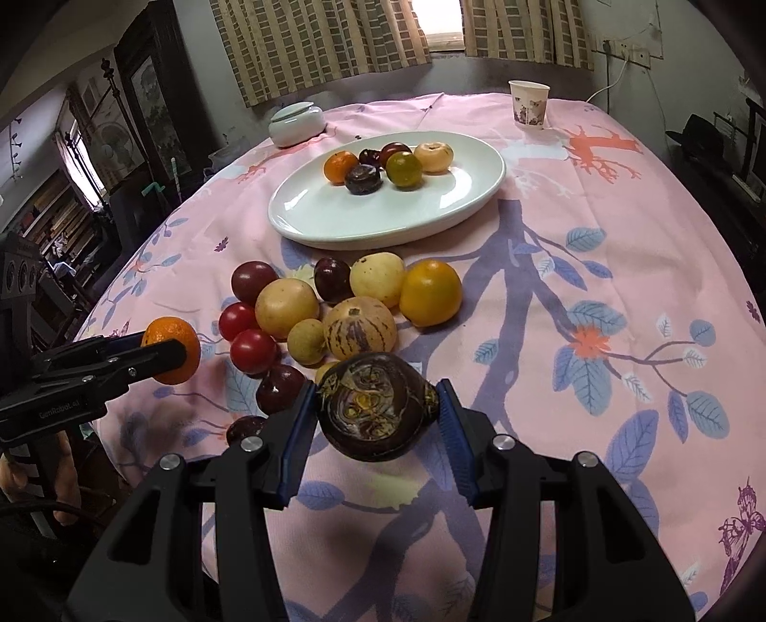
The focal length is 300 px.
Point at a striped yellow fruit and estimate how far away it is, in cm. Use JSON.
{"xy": [359, 333], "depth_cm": 15.5}
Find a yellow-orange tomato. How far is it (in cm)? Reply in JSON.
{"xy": [431, 292], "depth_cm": 16.8}
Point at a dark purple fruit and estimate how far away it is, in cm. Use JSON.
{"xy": [377, 413], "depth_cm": 10.0}
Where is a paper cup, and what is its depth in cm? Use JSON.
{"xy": [529, 103], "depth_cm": 34.3}
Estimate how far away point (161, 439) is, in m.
0.152
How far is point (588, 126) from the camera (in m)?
0.349
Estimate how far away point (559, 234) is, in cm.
20.8
